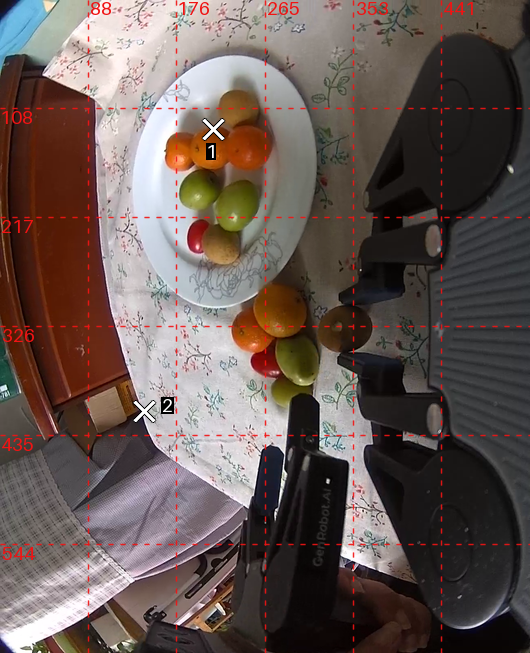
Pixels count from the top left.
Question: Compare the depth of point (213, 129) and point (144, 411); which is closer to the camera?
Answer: Point (213, 129).

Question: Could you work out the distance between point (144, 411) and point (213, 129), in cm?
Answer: Roughly 38.8 cm.

